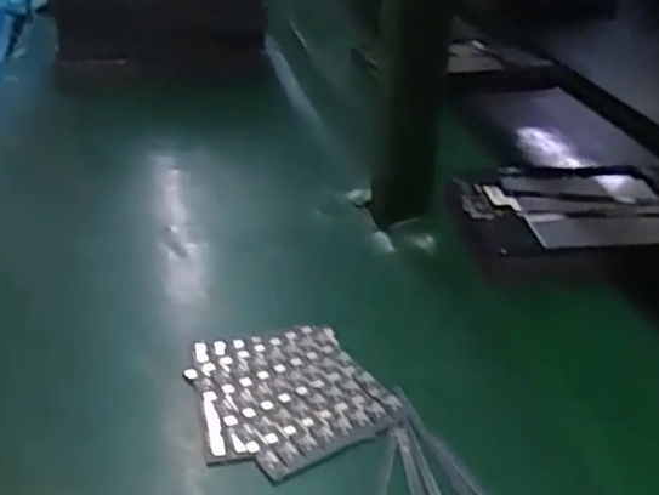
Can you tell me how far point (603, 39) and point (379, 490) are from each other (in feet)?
3.239

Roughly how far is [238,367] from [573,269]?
0.844ft

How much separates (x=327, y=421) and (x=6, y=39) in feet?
3.824

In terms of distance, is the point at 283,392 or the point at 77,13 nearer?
the point at 283,392

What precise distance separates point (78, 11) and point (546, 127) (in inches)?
22.73

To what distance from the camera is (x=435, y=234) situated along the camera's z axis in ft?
1.971

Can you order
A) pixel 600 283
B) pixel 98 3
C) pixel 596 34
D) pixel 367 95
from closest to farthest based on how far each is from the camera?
pixel 600 283 < pixel 98 3 < pixel 367 95 < pixel 596 34

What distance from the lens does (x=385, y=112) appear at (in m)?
1.054

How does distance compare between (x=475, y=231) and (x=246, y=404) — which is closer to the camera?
(x=246, y=404)

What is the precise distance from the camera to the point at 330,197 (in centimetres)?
67.7

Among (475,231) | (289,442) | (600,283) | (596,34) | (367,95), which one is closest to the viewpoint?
(289,442)

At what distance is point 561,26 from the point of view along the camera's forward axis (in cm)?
119.9

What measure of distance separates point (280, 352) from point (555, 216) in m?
0.271

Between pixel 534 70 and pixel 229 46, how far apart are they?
380mm

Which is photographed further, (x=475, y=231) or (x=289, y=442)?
(x=475, y=231)

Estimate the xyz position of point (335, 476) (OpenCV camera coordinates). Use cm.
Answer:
(0.3, 12.2, 40.2)

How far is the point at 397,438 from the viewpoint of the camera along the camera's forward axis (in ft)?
1.390

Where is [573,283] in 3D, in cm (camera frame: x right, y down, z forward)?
(17.6, 2.6, 54.6)

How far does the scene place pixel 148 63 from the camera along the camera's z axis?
3.181 feet

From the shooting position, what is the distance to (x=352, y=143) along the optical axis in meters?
1.101

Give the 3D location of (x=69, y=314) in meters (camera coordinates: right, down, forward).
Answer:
(-0.317, 0.083, 0.939)

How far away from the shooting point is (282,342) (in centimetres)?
49.5

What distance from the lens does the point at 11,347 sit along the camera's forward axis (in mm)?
944
